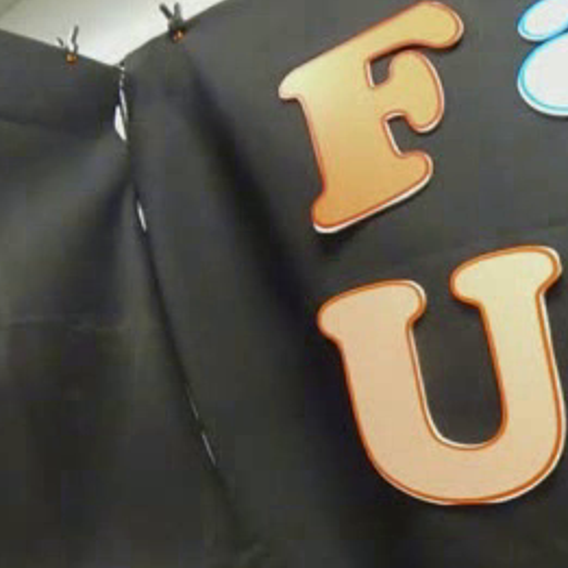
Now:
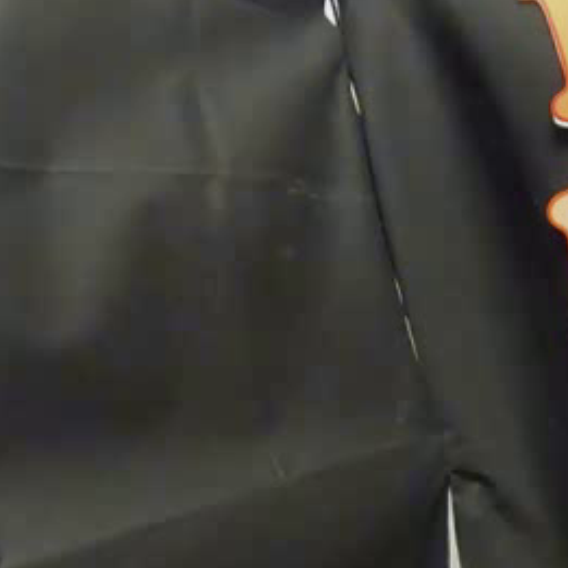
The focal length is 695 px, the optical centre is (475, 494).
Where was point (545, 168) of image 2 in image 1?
[312, 277]
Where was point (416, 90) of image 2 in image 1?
[195, 204]
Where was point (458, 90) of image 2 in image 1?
[235, 199]
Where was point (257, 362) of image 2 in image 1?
[54, 501]
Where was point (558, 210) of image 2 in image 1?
[326, 318]
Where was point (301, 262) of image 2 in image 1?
[90, 396]
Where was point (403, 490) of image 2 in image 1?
out of view
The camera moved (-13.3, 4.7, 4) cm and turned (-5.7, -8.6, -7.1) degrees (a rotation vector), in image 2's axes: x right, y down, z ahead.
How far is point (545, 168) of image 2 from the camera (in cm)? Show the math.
Same point in image 1: (312, 277)
Lens distortion: too large to triangulate
Depth by eye: about 82.1 cm
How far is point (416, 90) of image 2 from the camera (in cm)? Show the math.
Same point in image 1: (195, 204)
Lens distortion: too large to triangulate
Depth by eye: about 87.9 cm
